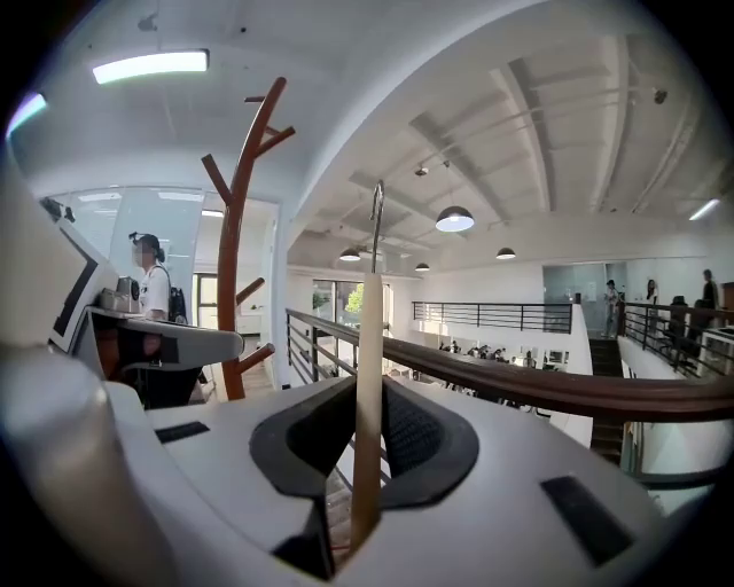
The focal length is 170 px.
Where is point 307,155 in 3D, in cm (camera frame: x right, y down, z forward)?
(-93.0, -205.2, 212.2)

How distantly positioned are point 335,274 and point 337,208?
2.262m

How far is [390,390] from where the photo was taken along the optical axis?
93mm

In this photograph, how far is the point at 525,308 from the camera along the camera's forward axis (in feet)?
13.512

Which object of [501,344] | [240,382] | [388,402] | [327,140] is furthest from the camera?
[501,344]

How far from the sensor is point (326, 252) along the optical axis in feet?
17.782

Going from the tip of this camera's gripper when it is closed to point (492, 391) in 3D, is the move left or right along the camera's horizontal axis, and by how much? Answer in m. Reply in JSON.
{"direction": "right", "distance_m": 0.314}

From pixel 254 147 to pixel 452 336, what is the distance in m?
7.055

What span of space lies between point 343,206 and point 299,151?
209.1 centimetres

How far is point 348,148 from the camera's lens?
3.173 feet

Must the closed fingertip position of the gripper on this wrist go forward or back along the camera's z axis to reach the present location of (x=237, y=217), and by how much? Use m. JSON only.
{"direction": "forward", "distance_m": 0.144}

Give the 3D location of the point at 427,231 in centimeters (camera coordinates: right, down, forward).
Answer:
(195.1, -207.6, 556.5)

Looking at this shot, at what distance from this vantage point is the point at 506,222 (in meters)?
4.342

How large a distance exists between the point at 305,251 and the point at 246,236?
174.8 cm

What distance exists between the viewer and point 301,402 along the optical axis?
0.227 feet

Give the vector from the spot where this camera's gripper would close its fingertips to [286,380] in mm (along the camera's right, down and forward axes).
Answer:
(-1058, 1071, 1834)

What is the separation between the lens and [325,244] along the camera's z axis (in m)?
5.383

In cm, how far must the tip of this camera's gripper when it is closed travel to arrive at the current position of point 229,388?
29.5

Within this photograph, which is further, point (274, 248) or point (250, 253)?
point (250, 253)

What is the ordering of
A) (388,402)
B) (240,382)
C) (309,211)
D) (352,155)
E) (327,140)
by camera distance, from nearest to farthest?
(388,402), (240,382), (352,155), (327,140), (309,211)

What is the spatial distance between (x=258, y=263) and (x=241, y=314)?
1.636 meters

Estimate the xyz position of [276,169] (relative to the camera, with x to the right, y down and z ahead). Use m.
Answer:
(-1.250, -1.654, 1.879)

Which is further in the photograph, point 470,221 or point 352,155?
point 470,221

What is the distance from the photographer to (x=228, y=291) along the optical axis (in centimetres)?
24.2

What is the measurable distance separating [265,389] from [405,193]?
183.28 inches

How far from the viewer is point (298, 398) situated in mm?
73
